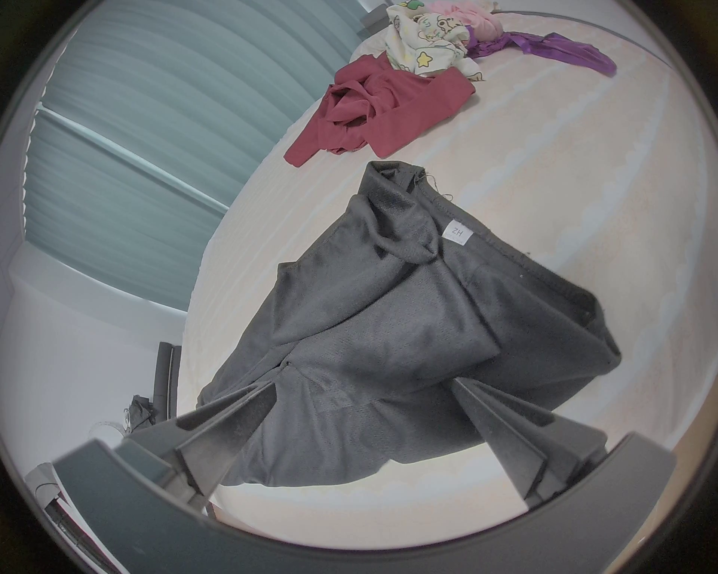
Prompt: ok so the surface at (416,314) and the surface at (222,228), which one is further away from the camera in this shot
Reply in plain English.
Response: Of the surface at (416,314) and the surface at (222,228), the more distant from the viewpoint is the surface at (222,228).

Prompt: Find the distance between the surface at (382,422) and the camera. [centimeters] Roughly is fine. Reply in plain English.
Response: The surface at (382,422) is at a depth of 10 cm.

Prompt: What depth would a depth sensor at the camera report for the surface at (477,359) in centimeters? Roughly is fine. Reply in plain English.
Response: In camera coordinates, the surface at (477,359) has a depth of 9 cm.

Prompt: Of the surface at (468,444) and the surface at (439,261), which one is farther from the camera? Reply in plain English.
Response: Of the surface at (439,261) and the surface at (468,444), the more remote from the camera is the surface at (439,261).

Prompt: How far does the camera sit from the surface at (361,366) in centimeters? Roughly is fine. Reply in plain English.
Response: The camera's distance to the surface at (361,366) comes out to 13 cm.

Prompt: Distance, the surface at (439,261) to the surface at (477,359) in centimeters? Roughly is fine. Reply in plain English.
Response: The surface at (439,261) and the surface at (477,359) are 6 cm apart.

